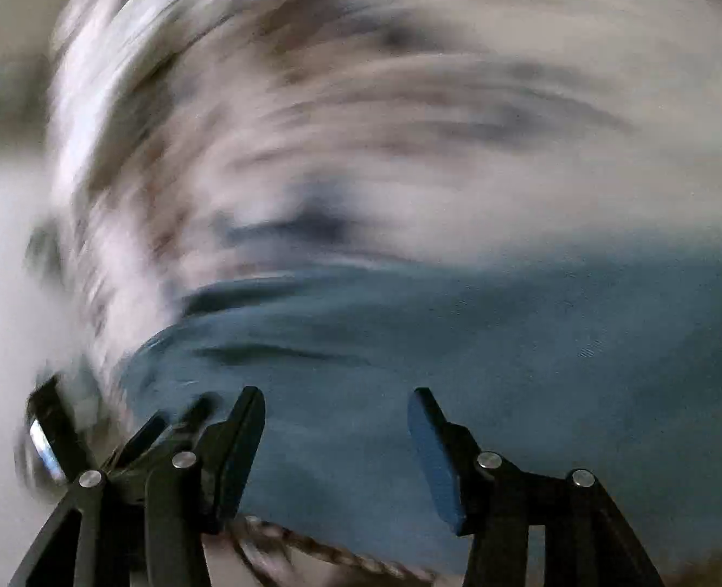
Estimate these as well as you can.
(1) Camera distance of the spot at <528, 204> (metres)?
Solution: 0.144 m from the camera.
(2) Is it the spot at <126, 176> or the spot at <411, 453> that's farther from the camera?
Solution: Probably the spot at <126, 176>.
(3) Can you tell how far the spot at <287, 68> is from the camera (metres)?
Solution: It's about 0.184 m away.
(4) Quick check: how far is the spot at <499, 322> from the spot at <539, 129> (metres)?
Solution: Close to 0.099 m.
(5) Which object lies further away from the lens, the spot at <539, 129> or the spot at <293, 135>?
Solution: Farther: the spot at <293, 135>
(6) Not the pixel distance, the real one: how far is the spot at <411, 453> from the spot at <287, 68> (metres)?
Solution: The distance is about 0.251 m.
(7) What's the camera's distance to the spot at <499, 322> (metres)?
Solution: Looks like 0.162 m.
